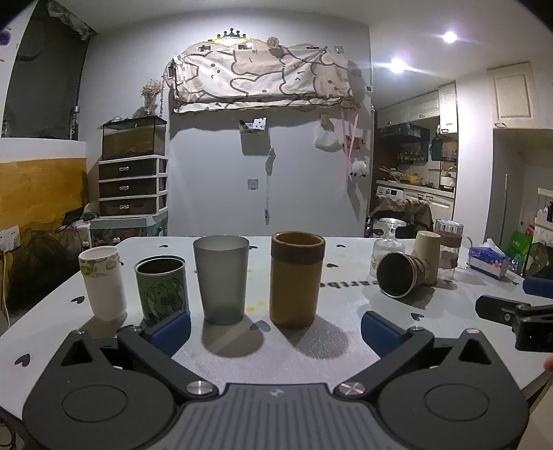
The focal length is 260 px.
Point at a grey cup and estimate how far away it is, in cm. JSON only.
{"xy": [221, 257], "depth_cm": 31.5}
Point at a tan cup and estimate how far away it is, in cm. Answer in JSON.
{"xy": [296, 252], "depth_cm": 31.6}
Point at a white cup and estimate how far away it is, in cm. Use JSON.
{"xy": [100, 263], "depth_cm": 29.0}
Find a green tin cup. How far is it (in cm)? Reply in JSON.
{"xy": [160, 275], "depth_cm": 30.8}
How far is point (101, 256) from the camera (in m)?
0.299
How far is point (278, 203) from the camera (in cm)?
138.8
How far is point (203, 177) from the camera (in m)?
1.305
